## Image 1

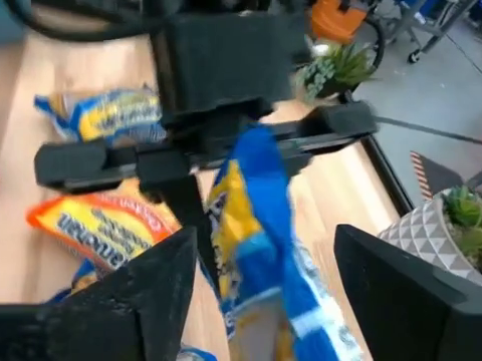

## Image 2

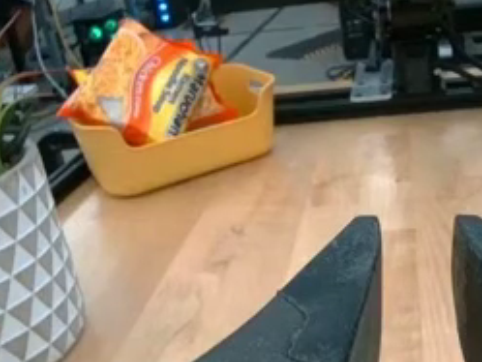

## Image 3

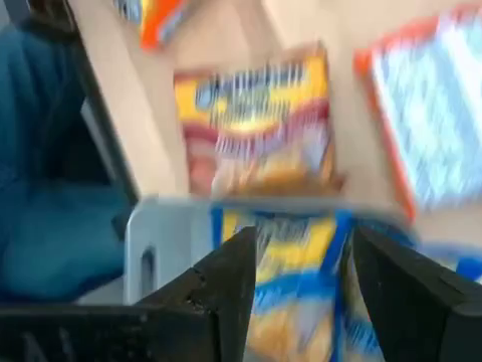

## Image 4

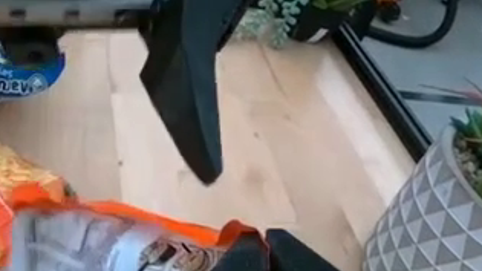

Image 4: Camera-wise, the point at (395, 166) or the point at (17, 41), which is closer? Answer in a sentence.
Between the point at (17, 41) and the point at (395, 166), the nearer to the camera turns out to be the point at (17, 41).
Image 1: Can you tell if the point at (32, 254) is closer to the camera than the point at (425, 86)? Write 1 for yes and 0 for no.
1
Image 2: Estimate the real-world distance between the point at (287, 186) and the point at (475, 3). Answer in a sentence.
In the real scene, the point at (287, 186) and the point at (475, 3) are separated by 60 cm, point to point.
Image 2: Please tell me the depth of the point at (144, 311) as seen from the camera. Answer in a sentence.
Looking through the camera, the point at (144, 311) is about 45 cm away.
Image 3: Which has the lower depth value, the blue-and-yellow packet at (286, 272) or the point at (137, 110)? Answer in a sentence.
In the depth comparison of the blue-and-yellow packet at (286, 272) and the point at (137, 110), the closer one is the blue-and-yellow packet at (286, 272).
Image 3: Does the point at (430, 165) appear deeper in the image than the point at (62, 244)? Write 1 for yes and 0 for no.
0
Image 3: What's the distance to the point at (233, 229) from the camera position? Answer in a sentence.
The point at (233, 229) is at a depth of 24 cm.
